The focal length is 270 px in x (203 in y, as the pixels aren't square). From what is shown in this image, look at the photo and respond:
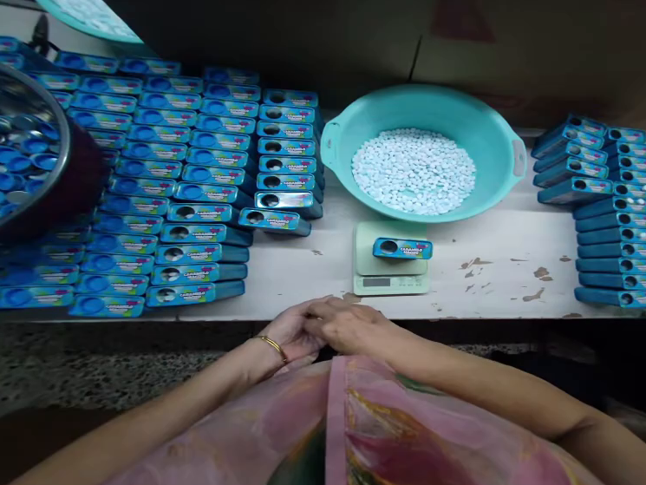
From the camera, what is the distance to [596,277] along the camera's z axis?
406 millimetres

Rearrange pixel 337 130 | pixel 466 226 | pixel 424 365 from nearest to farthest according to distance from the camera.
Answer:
pixel 424 365 < pixel 337 130 < pixel 466 226

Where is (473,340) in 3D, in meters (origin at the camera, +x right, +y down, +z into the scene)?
(0.683, 0.613, 1.158)

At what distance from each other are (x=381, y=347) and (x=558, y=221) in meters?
0.502

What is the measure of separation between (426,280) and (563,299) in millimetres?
292

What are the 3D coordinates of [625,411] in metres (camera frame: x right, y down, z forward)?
(0.665, 0.518, 0.471)

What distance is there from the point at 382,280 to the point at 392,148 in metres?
0.342

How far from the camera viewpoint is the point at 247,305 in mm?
543

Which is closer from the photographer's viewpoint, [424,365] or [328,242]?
[424,365]

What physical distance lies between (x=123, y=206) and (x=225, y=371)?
340mm

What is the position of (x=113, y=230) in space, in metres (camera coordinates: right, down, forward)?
(-0.279, -0.025, 0.484)

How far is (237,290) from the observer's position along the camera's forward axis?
0.518m

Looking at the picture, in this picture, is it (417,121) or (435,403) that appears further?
(417,121)

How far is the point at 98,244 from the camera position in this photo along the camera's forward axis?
488 mm

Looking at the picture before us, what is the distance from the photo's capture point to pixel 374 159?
516mm

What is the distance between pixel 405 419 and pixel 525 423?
0.150 meters

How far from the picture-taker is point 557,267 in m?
0.454

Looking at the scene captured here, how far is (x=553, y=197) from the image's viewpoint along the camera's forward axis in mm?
444

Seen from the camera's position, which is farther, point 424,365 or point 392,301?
point 392,301

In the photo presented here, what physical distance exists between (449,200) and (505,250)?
176 millimetres

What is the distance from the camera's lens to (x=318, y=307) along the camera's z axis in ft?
1.088

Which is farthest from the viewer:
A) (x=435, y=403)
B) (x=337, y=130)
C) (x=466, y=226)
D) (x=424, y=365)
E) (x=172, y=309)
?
(x=172, y=309)

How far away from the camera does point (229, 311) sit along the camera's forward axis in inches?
21.55
